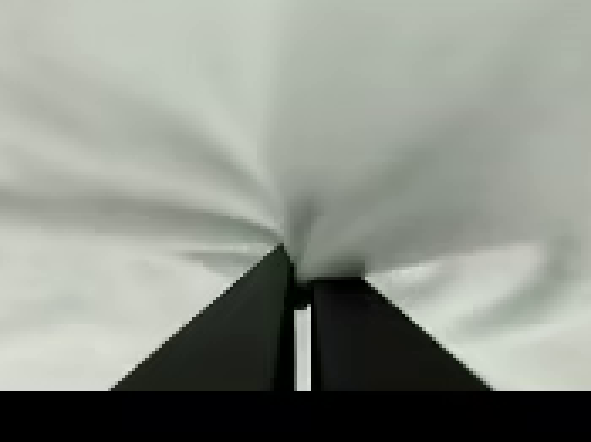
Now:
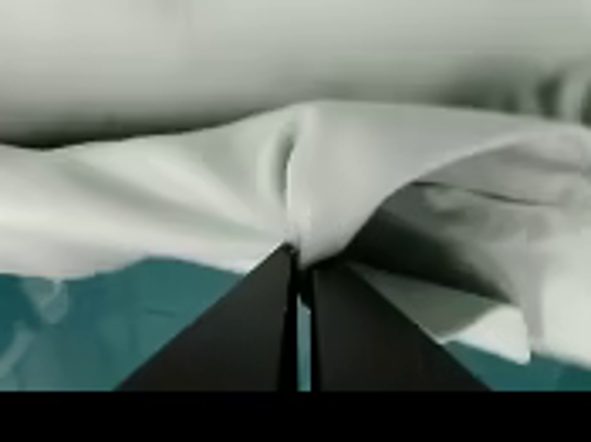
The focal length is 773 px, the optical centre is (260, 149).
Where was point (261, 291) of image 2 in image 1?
on the gripper
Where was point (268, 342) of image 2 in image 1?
on the gripper
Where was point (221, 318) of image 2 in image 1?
on the gripper
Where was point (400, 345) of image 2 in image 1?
on the gripper
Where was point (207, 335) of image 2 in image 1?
on the gripper
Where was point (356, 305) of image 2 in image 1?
on the gripper
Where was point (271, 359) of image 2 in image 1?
on the gripper
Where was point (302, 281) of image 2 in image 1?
on the gripper
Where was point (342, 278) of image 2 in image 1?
on the gripper
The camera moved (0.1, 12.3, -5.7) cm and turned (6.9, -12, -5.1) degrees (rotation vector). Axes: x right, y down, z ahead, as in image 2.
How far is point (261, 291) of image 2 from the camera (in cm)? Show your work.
Same point in image 1: it moves with the camera, so can't triangulate
Depth by eye ≈ 13.8 cm
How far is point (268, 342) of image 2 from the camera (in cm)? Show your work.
Same point in image 1: it moves with the camera, so can't triangulate
Depth by eye ≈ 11.8 cm
